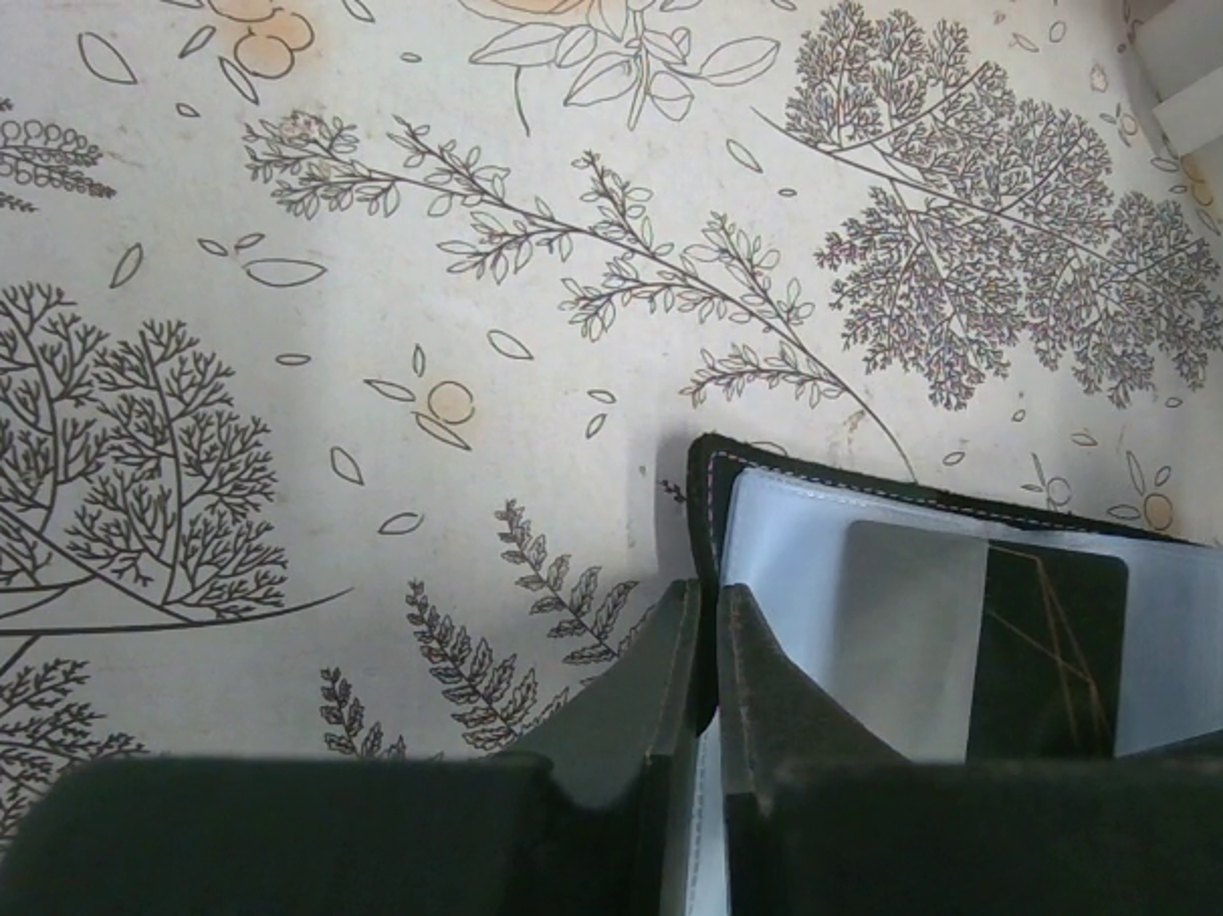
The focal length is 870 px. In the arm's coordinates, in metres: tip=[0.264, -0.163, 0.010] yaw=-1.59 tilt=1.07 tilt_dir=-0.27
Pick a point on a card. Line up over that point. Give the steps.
Card: at (983, 636)
Spot straight below the gripper: (695, 603)
Offset right in the picture ≈ 0.060 m
Offset up in the picture ≈ -0.006 m
Picture right, in the arm's axes = (cos(yaw), sin(yaw)) = (cos(-1.59), sin(-1.59)) = (-0.019, -1.000)
Picture up, in the arm's axes = (-sin(yaw), cos(yaw)) = (1.000, -0.019)
Move = offset right × picture right + offset up × picture up = 0.060 × (-0.019, -1.000) + (-0.006) × (1.000, -0.019) = (-0.007, -0.060) m
Target = tip + move = (0.264, -0.163) + (-0.007, -0.060) = (0.257, -0.223) m
Length of the move = √((-0.007)² + (-0.060)²) = 0.060 m
Lined up already (within 0.02 m)? 0.060 ≥ 0.02, so no
